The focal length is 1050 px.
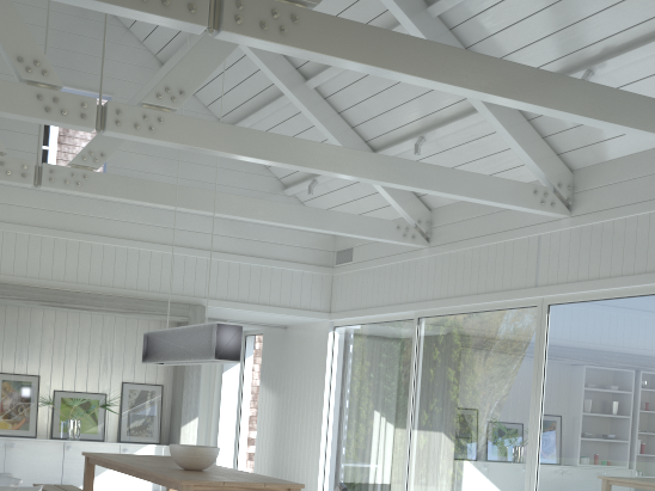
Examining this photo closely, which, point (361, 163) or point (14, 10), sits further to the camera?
point (361, 163)

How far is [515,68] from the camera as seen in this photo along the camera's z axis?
607 cm

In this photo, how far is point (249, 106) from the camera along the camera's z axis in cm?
1202

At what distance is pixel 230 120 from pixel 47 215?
7.83 feet

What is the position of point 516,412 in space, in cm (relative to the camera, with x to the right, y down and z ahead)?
(171, 150, 935)

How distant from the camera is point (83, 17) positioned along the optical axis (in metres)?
12.2

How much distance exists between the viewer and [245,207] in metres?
10.3

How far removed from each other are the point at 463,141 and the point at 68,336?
511 centimetres

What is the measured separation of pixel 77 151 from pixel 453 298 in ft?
23.5

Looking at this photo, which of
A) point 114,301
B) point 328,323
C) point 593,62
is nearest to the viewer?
point 593,62

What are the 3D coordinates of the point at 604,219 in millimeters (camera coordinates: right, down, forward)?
(2242, -206, 8641)

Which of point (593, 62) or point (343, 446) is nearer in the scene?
point (593, 62)

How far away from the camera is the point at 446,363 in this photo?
34.6 feet

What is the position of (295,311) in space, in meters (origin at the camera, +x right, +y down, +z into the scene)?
(-0.39, 0.80, 12.88)

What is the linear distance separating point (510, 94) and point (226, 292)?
701cm

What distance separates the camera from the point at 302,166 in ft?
26.3

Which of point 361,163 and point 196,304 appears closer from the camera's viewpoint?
point 361,163

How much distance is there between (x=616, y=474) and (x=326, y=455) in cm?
533

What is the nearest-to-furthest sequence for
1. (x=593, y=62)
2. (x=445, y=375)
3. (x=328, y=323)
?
(x=593, y=62), (x=445, y=375), (x=328, y=323)

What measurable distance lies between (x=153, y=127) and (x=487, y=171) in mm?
3635

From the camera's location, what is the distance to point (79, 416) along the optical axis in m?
11.6

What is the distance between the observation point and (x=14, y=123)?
11719mm

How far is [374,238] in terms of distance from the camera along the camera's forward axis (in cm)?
1086
